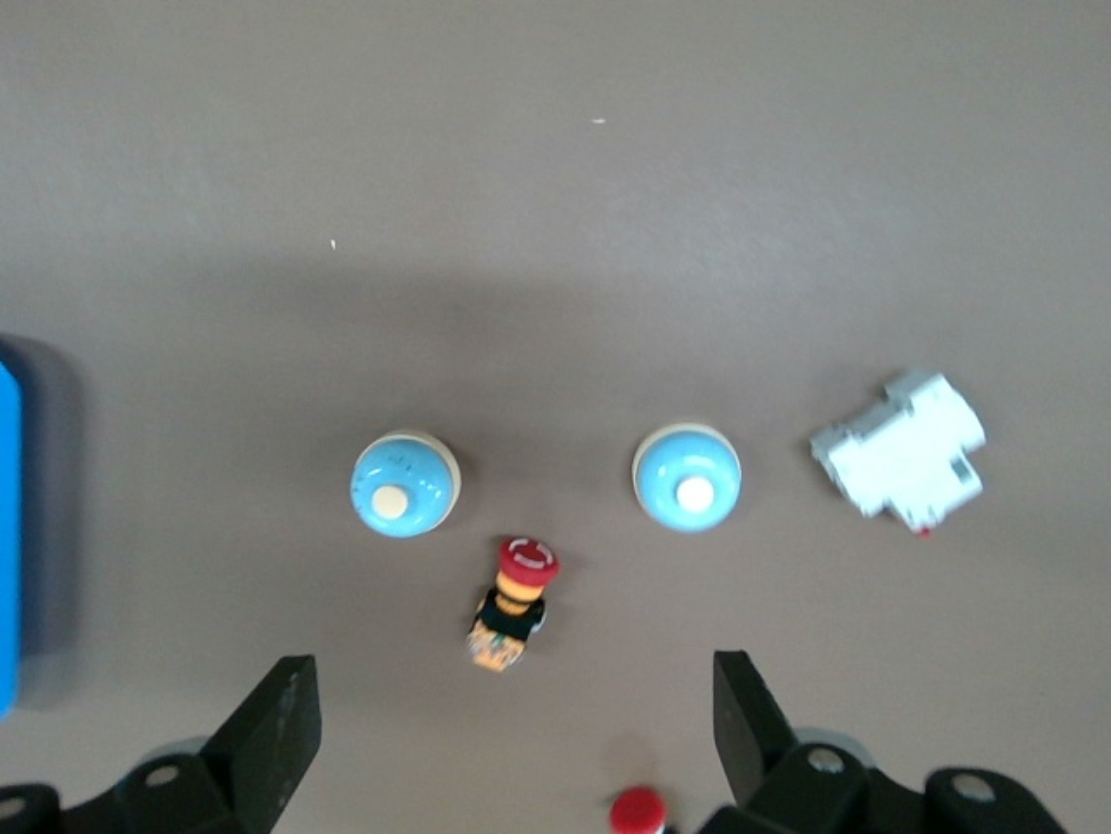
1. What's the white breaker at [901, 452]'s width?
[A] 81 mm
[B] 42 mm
A
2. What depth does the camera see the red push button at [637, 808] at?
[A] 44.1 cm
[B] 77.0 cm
A
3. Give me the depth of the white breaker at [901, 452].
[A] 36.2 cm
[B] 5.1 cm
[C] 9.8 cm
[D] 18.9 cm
A
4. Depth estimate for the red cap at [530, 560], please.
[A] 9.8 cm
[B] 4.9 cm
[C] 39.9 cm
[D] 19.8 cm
C
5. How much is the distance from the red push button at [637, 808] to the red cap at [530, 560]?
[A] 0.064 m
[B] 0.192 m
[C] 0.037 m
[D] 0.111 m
B
